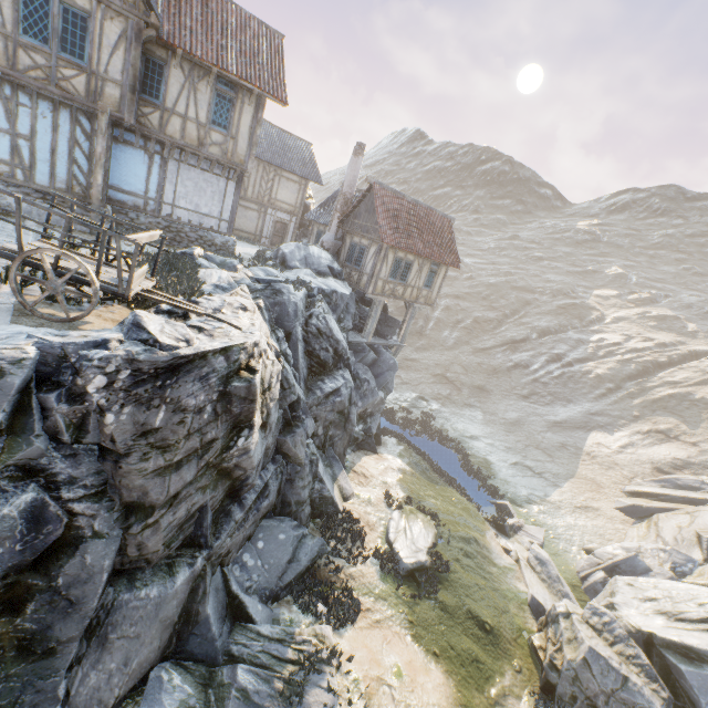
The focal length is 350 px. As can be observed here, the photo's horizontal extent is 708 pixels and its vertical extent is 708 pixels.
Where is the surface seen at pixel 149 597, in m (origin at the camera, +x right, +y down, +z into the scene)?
(-3.67, 4.38, 6.36)

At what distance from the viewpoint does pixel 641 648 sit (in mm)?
11891

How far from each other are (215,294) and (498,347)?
39.5 metres

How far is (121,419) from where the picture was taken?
5266 millimetres

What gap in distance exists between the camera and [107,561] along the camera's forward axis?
18.5 feet

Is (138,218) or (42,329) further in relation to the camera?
(138,218)

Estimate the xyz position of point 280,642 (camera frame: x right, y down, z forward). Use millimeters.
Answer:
(-1843, 7218, 8867)

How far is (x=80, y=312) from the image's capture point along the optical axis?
6.46 metres

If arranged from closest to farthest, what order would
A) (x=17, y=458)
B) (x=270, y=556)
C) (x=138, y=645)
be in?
1. (x=17, y=458)
2. (x=138, y=645)
3. (x=270, y=556)

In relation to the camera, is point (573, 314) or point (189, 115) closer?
point (189, 115)

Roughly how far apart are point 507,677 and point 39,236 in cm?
1963

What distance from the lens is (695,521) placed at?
64.4 ft

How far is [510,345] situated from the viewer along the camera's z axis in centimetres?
4194

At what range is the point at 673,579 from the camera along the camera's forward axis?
15625mm

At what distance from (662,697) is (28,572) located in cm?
1609

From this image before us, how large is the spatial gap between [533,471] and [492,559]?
1197cm

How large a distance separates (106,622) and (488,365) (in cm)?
3915

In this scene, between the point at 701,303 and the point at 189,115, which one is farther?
the point at 701,303

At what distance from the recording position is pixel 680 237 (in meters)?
79.4

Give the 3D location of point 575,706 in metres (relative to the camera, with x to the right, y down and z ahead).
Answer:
(6.55, 10.41, 10.46)

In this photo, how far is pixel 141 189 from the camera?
1451 cm

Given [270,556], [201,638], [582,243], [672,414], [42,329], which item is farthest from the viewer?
[582,243]

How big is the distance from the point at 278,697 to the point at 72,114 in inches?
689
